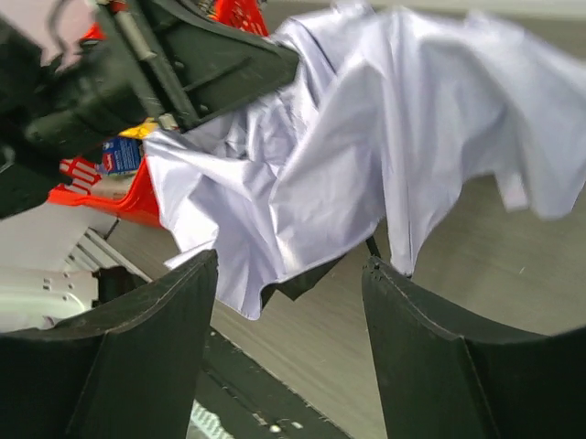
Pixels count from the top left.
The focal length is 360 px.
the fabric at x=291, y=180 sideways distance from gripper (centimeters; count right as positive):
0.1
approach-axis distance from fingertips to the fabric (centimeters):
6.7
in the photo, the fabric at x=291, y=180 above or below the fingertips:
above
